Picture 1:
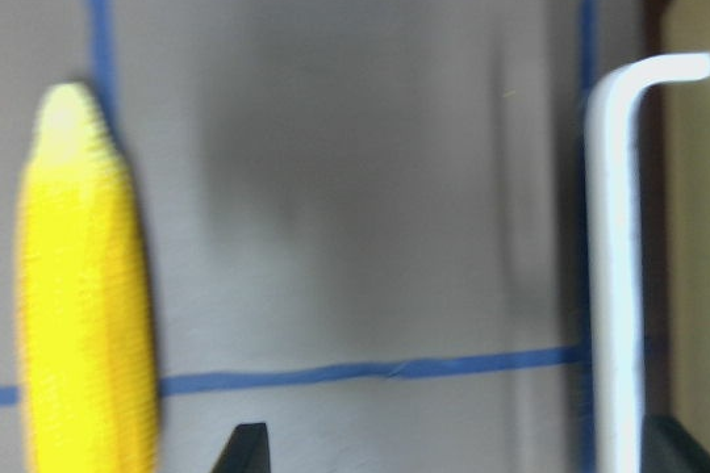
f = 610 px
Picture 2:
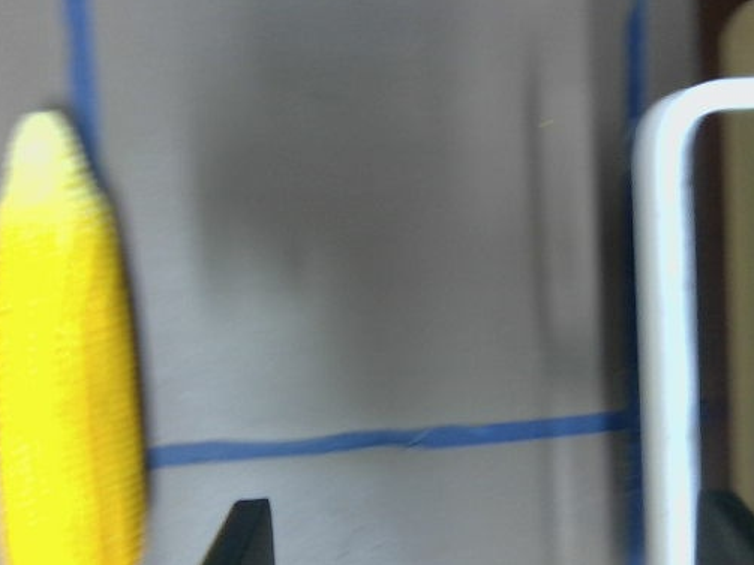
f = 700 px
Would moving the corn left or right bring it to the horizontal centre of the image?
right
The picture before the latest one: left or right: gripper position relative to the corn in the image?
right
